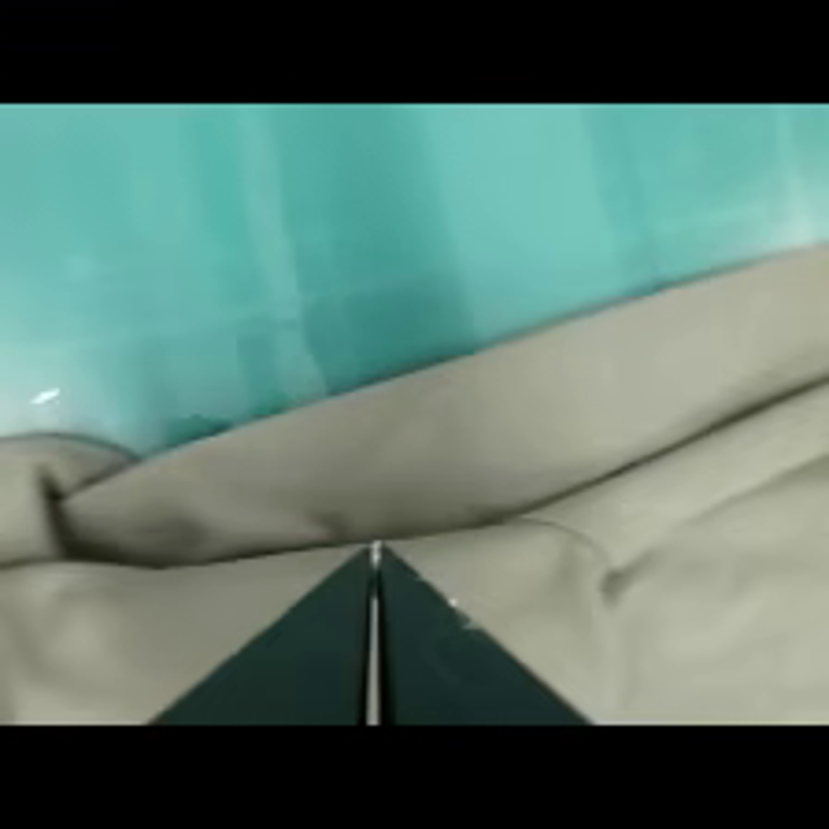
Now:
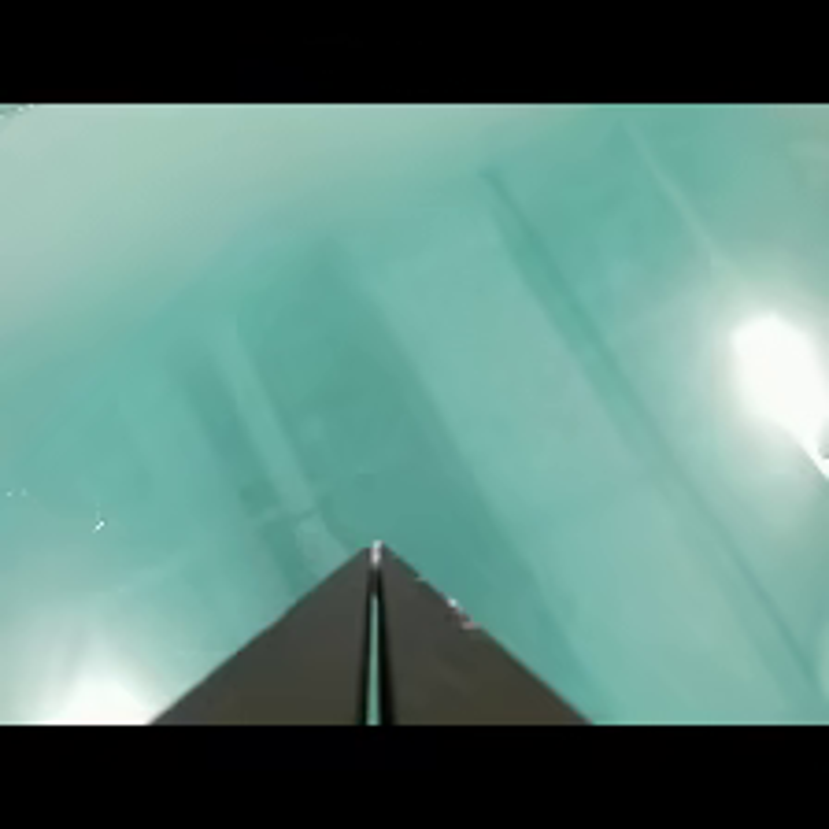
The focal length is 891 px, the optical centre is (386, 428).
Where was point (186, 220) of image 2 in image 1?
out of view
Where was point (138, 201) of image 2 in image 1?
out of view
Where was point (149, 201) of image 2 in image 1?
out of view
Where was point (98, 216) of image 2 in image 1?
out of view
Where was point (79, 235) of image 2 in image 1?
out of view
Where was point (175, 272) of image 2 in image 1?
out of view
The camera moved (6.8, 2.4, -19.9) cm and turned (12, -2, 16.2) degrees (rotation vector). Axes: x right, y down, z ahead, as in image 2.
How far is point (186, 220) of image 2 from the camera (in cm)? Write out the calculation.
Match in image 1: out of view, so can't triangulate
Estimated depth ≈ 55.9 cm
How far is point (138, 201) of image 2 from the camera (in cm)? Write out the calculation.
Match in image 1: out of view, so can't triangulate
Estimated depth ≈ 56.1 cm
